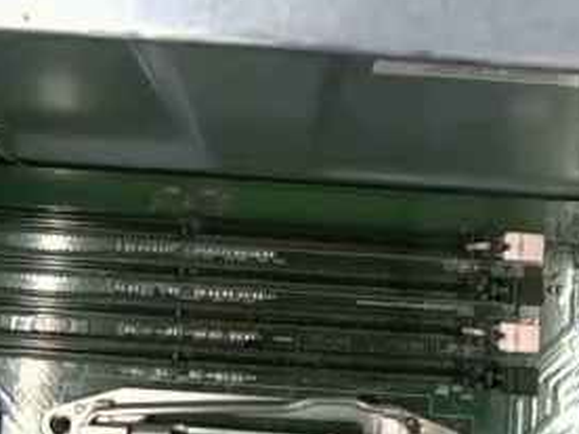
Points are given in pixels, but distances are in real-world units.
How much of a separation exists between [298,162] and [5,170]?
0.075m

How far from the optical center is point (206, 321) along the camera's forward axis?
7.98 inches

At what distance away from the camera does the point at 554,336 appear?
20.6 centimetres

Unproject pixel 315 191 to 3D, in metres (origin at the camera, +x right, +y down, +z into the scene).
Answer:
(0.006, -0.006, 0.204)

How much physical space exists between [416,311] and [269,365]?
0.038m

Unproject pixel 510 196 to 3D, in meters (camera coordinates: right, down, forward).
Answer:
(0.054, -0.005, 0.203)

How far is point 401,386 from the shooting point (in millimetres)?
203

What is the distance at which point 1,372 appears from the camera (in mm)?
202

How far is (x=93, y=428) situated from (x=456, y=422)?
0.088 meters

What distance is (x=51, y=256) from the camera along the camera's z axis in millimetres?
203

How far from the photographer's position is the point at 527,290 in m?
0.190

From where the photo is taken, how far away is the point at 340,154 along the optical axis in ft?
0.573

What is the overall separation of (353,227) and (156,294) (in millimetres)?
51

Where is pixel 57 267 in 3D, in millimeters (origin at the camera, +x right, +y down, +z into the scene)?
(-57, 12, 203)

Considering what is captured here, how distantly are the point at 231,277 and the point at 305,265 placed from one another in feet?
0.060

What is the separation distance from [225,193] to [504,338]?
74 millimetres

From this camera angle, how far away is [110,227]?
8.01 inches

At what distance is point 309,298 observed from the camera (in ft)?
0.668
